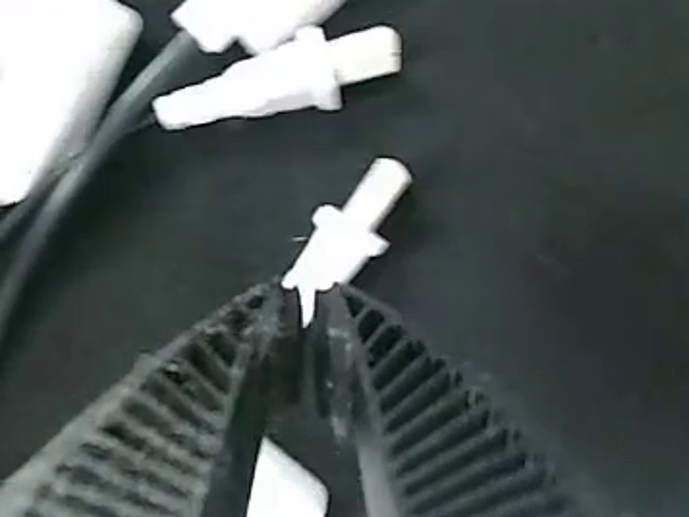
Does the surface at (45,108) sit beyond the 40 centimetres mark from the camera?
no

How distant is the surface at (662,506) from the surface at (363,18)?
Roughly 12.8 centimetres.

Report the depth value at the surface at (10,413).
Somewhere near 20.3 centimetres.

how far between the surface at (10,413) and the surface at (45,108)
They're about 7.0 centimetres apart.

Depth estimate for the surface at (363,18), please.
Looks like 20.2 centimetres.

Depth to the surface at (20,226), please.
It's roughly 20.0 centimetres from the lens.

